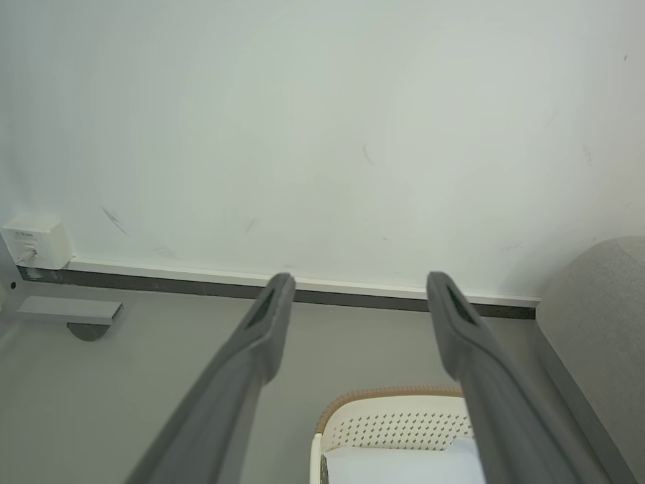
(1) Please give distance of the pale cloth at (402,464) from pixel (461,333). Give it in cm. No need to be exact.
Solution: approx. 49 centimetres
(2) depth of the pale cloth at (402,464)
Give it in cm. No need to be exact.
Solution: approx. 45 centimetres
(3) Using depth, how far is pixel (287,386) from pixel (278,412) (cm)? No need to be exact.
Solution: approx. 5 centimetres
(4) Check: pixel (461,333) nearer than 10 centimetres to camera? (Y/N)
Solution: Y
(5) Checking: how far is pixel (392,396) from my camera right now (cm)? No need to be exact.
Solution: approx. 44 centimetres
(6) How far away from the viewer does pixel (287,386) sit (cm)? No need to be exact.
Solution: approx. 60 centimetres
